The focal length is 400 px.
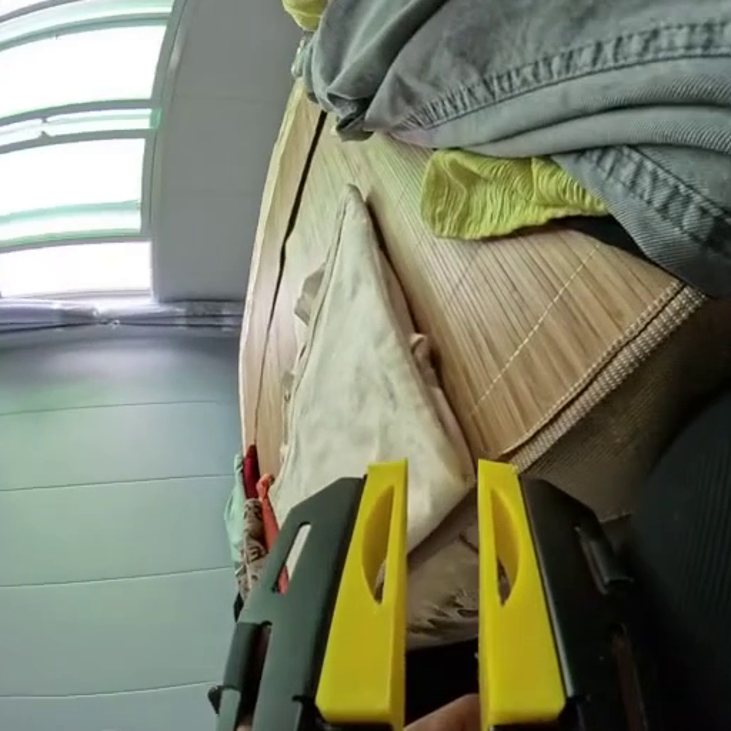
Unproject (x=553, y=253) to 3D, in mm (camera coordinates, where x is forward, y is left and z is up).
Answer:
(151, -73, 49)

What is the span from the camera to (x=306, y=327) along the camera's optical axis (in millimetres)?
619

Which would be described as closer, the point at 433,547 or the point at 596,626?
the point at 596,626

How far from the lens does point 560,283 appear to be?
0.476 ft

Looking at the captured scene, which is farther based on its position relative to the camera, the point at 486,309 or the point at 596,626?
the point at 486,309

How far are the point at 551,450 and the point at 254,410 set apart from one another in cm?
121.9

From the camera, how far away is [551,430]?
0.14 m

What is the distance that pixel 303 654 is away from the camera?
0.189ft

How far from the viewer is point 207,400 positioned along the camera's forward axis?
2522mm

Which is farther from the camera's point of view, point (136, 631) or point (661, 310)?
point (136, 631)

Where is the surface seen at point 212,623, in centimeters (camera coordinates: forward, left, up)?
(157.4, 79.8, -115.0)

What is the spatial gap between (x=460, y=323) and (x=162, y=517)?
2177mm

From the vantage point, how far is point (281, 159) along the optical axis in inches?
46.05

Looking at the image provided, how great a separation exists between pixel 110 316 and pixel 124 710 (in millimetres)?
2281

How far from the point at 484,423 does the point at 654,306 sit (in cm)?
10.0

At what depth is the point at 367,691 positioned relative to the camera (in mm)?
50

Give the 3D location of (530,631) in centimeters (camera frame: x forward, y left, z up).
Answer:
(5.5, -2.9, -4.6)

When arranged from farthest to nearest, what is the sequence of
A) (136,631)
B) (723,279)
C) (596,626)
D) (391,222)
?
(136,631), (391,222), (723,279), (596,626)

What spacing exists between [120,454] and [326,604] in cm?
249.5

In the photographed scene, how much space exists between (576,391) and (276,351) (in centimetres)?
81.4

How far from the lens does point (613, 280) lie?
12.0cm

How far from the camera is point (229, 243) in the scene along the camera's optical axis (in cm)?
240.6

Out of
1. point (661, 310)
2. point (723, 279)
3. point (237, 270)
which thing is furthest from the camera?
point (237, 270)
